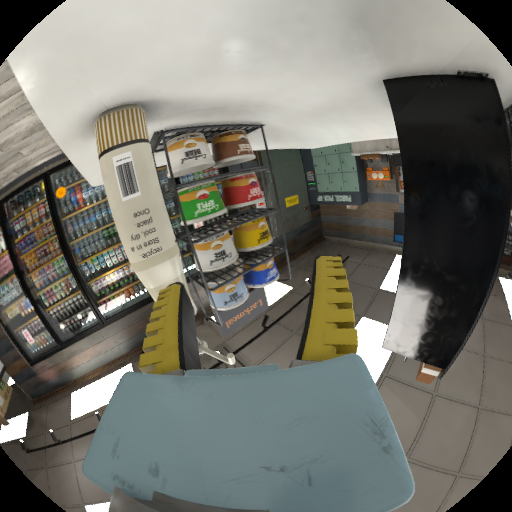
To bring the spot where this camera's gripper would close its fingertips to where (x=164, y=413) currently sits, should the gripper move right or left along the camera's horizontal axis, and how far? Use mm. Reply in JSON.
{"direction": "left", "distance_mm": 19}

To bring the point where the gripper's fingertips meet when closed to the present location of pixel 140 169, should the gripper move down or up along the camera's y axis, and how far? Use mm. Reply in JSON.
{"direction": "up", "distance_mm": 123}

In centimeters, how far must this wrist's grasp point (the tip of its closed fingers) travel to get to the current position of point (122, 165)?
19.5

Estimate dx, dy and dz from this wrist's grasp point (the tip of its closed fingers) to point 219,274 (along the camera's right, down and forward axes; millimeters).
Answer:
(-86, 23, 330)

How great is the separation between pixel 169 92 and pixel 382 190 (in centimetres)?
373.3

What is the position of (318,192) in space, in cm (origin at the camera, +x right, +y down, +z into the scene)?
(123.0, -124.9, 350.3)

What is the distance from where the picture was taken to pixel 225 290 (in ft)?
1.507

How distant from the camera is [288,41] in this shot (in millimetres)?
101

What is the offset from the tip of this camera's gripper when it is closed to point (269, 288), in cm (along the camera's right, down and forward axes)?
(22.1, 49.9, 290.9)

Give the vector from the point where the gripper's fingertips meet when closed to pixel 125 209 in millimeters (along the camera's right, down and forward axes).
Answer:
(-144, -76, 41)

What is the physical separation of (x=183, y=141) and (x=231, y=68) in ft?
0.717

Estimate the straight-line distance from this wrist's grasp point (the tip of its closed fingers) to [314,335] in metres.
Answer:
0.078

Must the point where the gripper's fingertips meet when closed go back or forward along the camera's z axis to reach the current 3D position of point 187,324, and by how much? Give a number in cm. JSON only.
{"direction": "back", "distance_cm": 3.5}

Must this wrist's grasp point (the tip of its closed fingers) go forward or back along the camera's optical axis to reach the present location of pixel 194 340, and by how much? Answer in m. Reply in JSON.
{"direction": "back", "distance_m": 0.034}

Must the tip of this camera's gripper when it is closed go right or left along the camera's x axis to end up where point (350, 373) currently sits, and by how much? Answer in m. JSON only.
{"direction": "right", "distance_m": 0.028}

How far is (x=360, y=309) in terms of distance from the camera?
210.3 centimetres

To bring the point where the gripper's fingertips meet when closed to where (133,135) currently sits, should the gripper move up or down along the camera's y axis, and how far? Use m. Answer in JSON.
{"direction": "up", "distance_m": 0.164}

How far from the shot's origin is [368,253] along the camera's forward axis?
10.876 feet

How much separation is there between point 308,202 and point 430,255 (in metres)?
3.668

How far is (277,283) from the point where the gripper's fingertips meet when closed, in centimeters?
304.6
